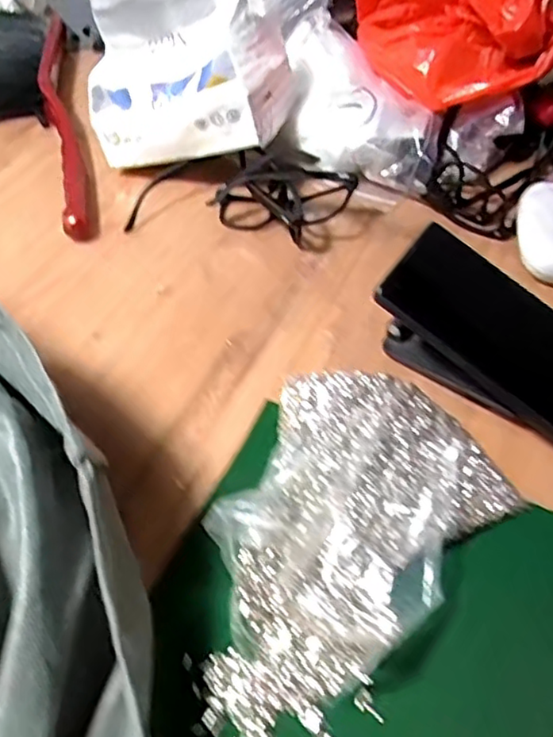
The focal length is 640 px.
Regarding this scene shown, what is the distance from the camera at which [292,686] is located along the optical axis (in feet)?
1.047

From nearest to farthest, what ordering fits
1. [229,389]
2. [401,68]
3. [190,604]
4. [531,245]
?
[190,604] → [229,389] → [531,245] → [401,68]

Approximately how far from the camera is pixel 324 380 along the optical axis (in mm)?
388

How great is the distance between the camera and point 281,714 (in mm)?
313

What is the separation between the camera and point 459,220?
0.529 m

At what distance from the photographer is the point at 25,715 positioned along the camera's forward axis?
0.265 meters

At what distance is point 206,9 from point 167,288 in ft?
0.716

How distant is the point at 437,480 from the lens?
0.360m

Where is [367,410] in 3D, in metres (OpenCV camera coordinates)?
(0.053, 0.024, 0.376)

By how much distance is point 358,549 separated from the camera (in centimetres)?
34.5

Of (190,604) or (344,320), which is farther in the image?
(344,320)

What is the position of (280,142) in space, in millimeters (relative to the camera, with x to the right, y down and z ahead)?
(4, -202, 563)

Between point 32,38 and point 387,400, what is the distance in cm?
59.7

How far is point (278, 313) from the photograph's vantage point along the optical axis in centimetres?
47.3

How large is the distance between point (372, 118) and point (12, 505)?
40.8cm

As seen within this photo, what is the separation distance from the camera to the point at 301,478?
1.195ft

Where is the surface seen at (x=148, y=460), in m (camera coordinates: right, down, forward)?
(-0.081, 0.058, 0.403)

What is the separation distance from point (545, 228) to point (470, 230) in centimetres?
6.7

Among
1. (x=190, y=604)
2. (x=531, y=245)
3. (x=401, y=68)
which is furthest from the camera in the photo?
(x=401, y=68)

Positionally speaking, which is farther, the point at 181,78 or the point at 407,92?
the point at 407,92

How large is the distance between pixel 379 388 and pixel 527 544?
118mm

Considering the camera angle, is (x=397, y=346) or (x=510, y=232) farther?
(x=510, y=232)
